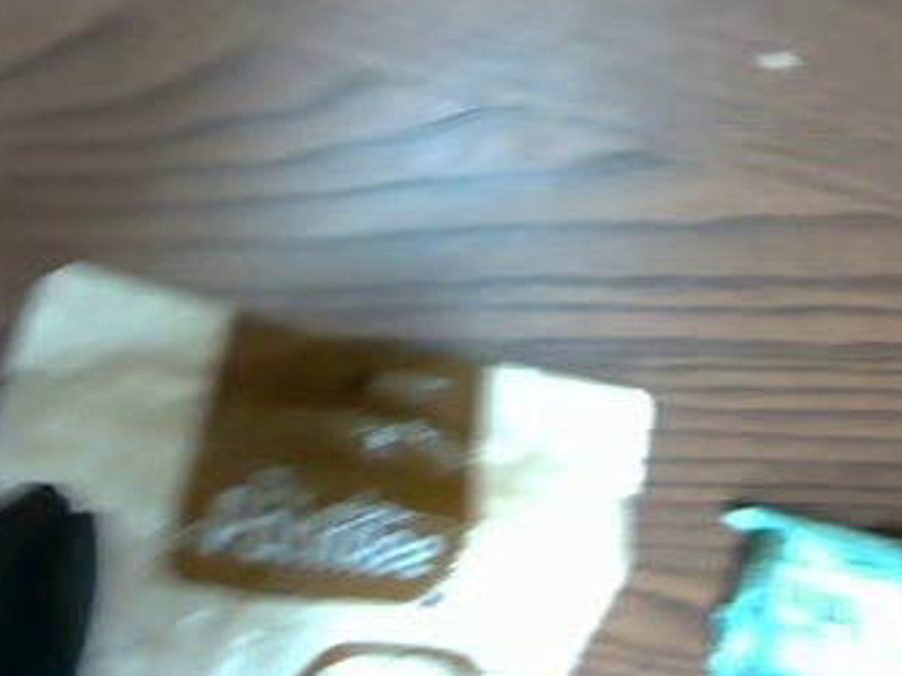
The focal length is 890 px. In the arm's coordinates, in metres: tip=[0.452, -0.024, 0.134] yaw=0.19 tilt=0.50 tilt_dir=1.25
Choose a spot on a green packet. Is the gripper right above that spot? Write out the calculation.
Green packet: pixel (827, 620)
Where the gripper would land: (342, 343)
Error right in the picture ≈ 0.144 m
Error up in the picture ≈ -0.088 m
Picture right, in the arm's axes = (cos(yaw), sin(yaw)) = (cos(0.19), sin(0.19)) = (0.982, 0.189)
Picture up, in the arm's axes = (-sin(yaw), cos(yaw)) = (-0.189, 0.982)
Move = error right · picture right + error up · picture up = 0.144 · (0.982, 0.189) + (-0.088) · (-0.189, 0.982) = (0.158, -0.059) m
New position = tip + move = (0.452, -0.024) + (0.158, -0.059) = (0.610, -0.083) m
Length of the move = √(0.158² + (-0.059)²) = 0.169 m
Lined up (within 0.02 m)? 0.169 ≥ 0.02, so no
